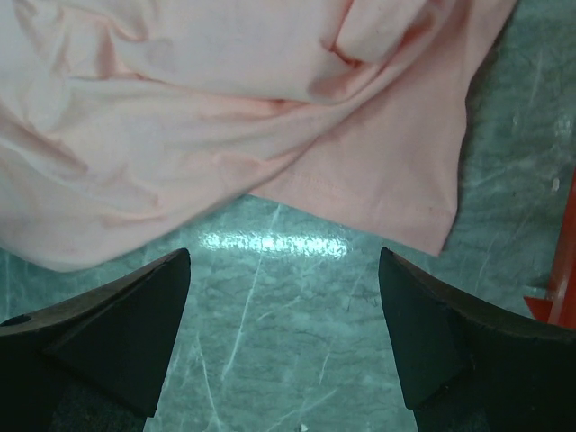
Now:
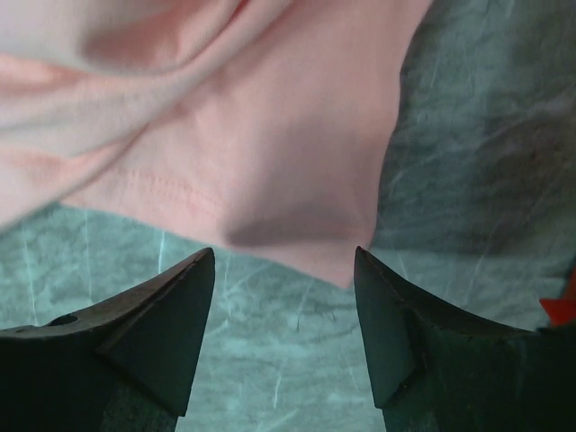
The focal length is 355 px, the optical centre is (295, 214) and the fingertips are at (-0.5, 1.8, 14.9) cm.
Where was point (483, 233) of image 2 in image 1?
[484, 245]
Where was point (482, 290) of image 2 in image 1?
[485, 291]
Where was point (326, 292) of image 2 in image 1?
[372, 280]
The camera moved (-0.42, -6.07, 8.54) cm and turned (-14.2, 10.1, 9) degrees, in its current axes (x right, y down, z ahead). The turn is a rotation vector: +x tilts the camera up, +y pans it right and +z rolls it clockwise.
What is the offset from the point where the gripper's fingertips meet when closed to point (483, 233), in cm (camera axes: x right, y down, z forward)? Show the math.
In image 1: (484, 245)
Lens distortion: small
Corrected for the turn = (484, 245) rotated by (14.2, -10.1, -9) degrees = (408, 134)
Shift in y = 134 - 233 = -99 px
Pixels from centre = 134 - 214 = -80 px
Depth = (focal length * move down - pixels from centre * move ahead) / shift = (355 * (-6.07) - (-80) * 8.54) / (-99) = (-2154.85 - (-683.2)) / (-99) = -1471.65 / (-99) = 14.9 cm
Right of the camera = (x - centre x) * depth / focal length = (483 - 295) * 14.9 / 355 = 7.9 cm
Down from the camera = (y - centre y) * depth / focal length = (233 - 214) * 14.9 / 355 = 0.8 cm
From the fingertips = (right, down, depth) - fingertips = (7.9, 0.8, 14.9) - (-0.5, 1.8, 14.9) = (8.4, -1.0, 0.0) cm
Between the fingers? no
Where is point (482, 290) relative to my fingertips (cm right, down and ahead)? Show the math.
In image 1: (485, 291)
Lens distortion: small
Corrected for the turn = (485, 291) rotated by (14.2, -10.1, -9) degrees = (411, 176)
Shift in y = 176 - 290 = -114 px
Pixels from centre = 176 - 214 = -38 px
Depth = (focal length * move down - pixels from centre * move ahead) / shift = (355 * (-6.07) - (-38) * 8.54) / (-114) = (-2154.85 - (-324.52)) / (-114) = -1830.33 / (-114) = 16.1 cm
Right of the camera = (x - centre x) * depth / focal length = (482 - 295) * 16.1 / 355 = 8.5 cm
Down from the camera = (y - centre y) * depth / focal length = (290 - 214) * 16.1 / 355 = 3.4 cm
From the fingertips = (right, down, depth) - fingertips = (8.5, 3.4, 16.1) - (-0.5, 1.8, 14.9) = (9.0, 1.6, 1.2) cm
Between the fingers? no
